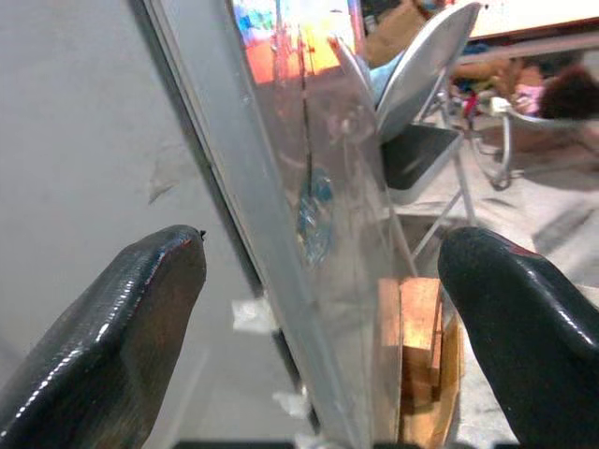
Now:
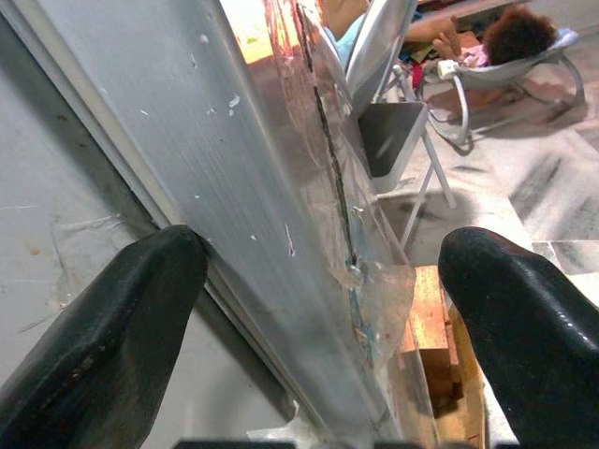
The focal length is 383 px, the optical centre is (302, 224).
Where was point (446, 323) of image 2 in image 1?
[437, 331]
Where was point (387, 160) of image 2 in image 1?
[412, 177]
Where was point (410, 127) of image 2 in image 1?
[440, 152]
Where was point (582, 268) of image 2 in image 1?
hidden
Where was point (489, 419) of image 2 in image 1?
[459, 427]
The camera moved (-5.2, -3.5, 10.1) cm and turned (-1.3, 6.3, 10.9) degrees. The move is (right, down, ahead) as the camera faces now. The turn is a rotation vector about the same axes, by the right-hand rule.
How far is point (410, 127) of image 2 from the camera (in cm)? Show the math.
Same point in image 1: (440, 152)
Lens distortion: small
With the camera's turn undone = (440, 152) rotated by (1.3, -6.3, -10.9) degrees = (379, 125)
Disparity in x = 379 − 410 = -31 px
Pixels from centre = 379 − 302 = 77 px
Depth = (focal length × move right − pixels from centre × move ahead) ÷ disparity = (383 × (-5.2) − 77 × 10.1) ÷ (-31) = (-1991.6 − 777.7) ÷ (-31) = -2769.3 ÷ (-31) = 89.3 cm
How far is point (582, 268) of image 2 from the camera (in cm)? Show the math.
Same point in image 1: hidden, so can't triangulate
Estimated depth ≈ 90.7 cm
